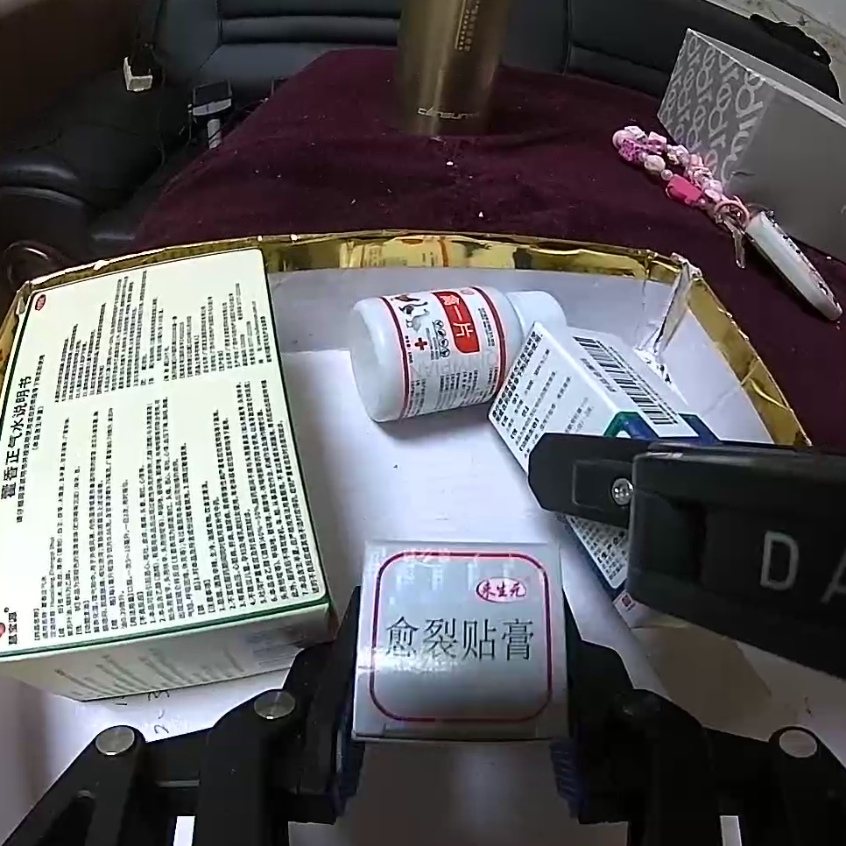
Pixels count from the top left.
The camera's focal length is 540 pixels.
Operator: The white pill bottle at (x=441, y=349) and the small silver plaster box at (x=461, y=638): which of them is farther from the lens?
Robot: white pill bottle
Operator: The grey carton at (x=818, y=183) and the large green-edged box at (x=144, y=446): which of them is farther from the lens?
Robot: grey carton
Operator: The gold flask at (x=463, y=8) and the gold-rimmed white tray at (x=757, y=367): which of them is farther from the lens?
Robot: gold flask
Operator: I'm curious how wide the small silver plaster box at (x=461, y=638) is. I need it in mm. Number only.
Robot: 30
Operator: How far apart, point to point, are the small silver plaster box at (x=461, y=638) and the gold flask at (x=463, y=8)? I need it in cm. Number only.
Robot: 31.1
